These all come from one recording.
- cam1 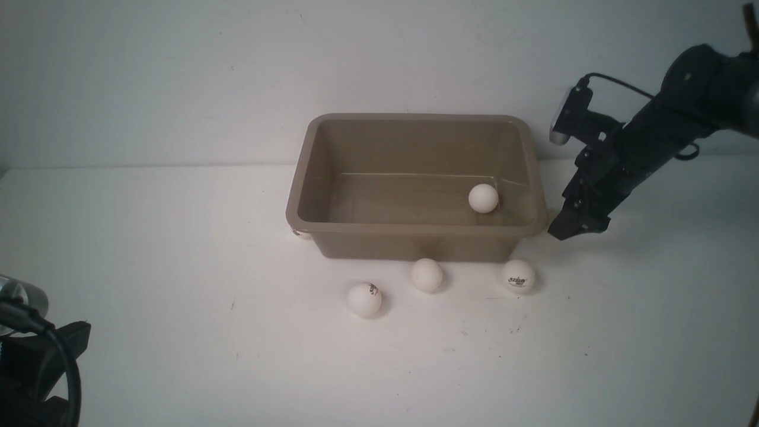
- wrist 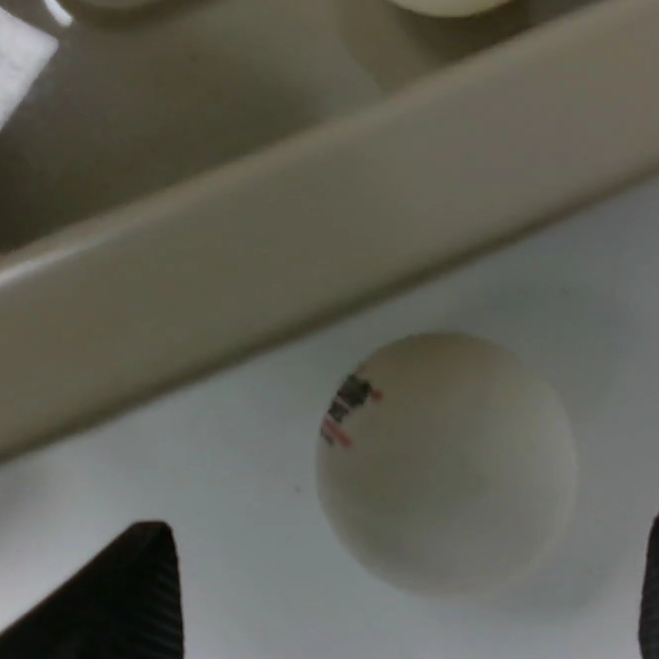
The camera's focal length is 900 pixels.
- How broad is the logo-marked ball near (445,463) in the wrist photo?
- 0.038 meters.
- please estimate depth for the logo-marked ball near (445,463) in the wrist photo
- 0.125 meters.
